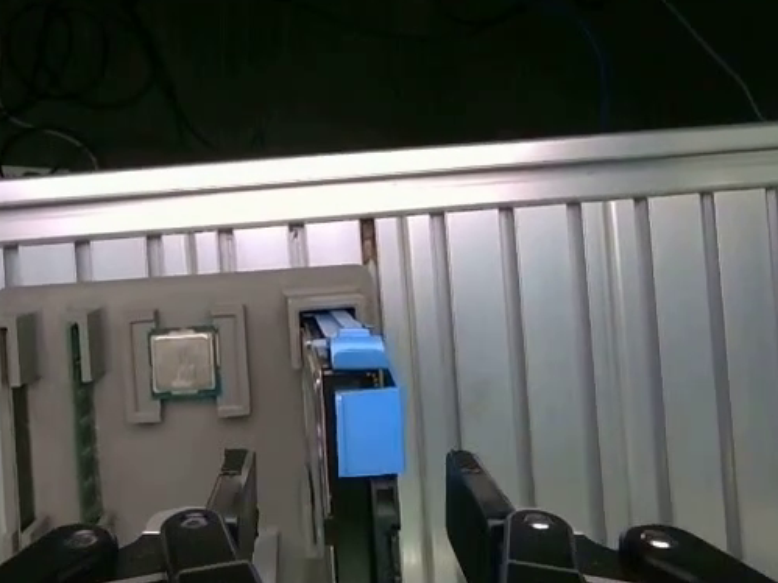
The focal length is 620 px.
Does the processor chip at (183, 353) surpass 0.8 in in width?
Yes
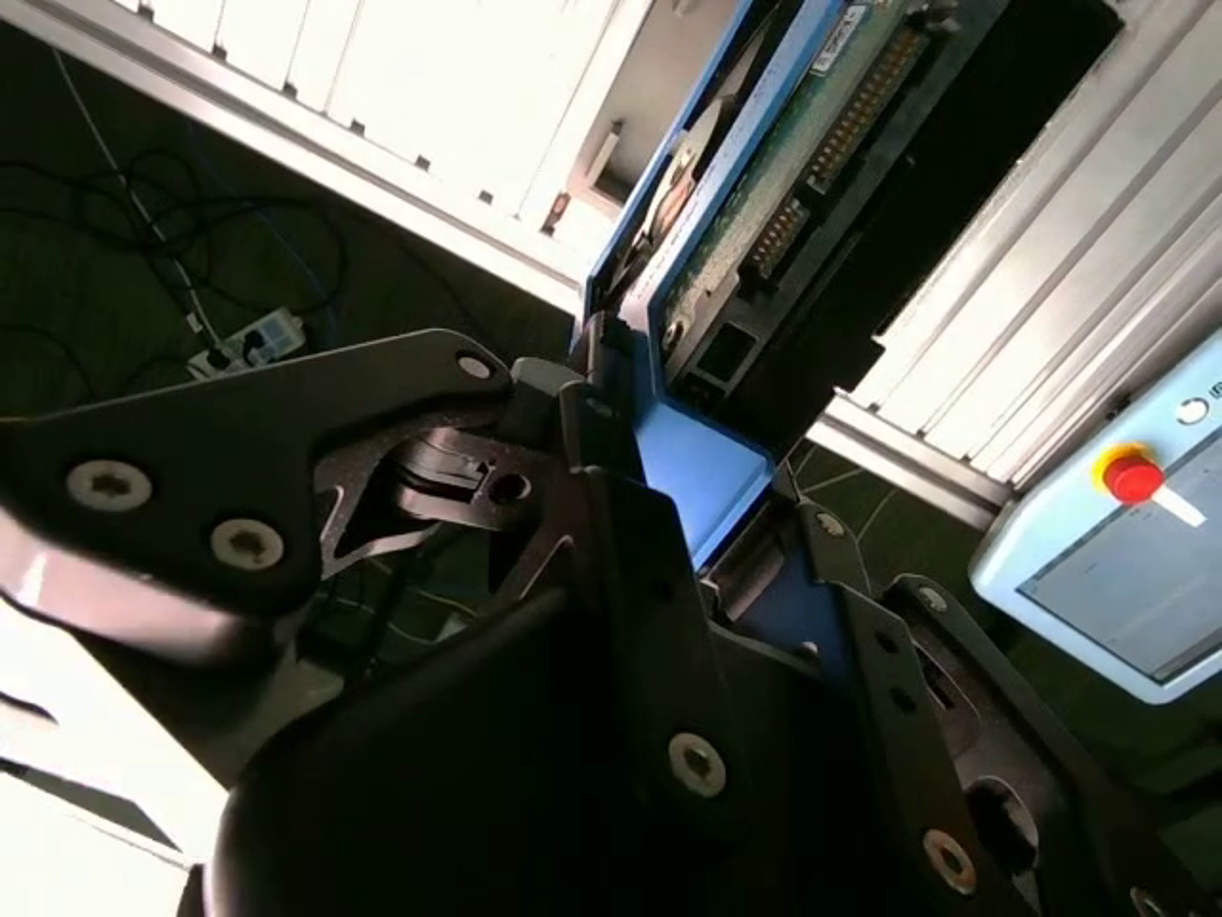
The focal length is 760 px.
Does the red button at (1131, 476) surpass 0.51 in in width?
Yes
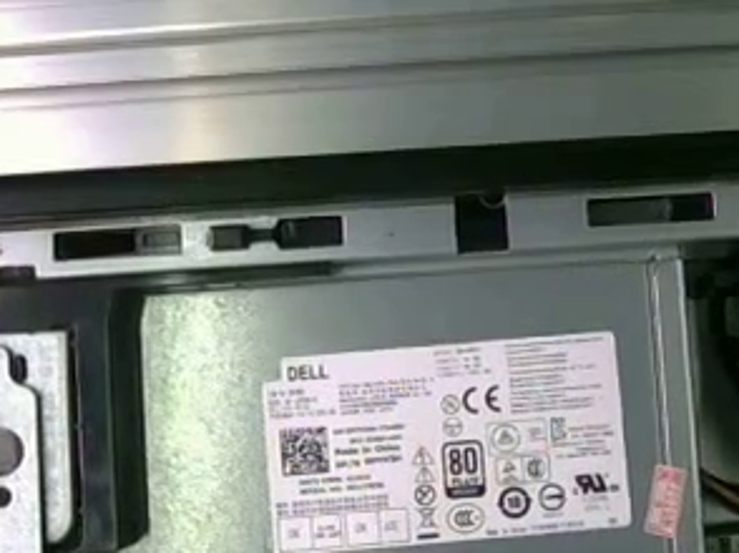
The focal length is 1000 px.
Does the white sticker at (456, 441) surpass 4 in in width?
No
